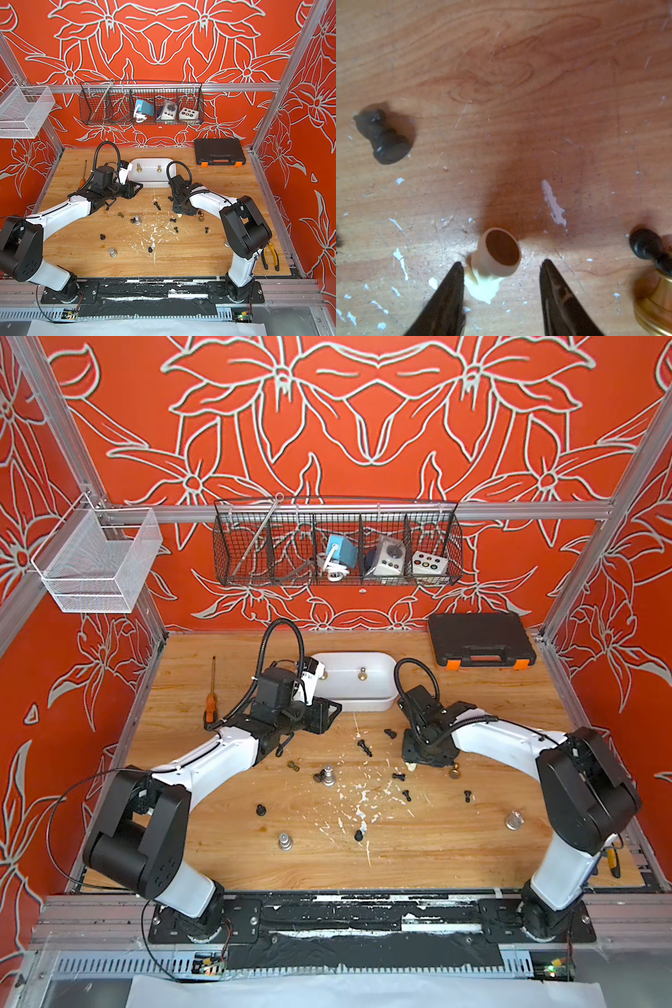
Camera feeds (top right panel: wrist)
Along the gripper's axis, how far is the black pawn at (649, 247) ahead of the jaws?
0.010 m

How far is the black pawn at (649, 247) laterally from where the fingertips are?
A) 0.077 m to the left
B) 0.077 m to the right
B)

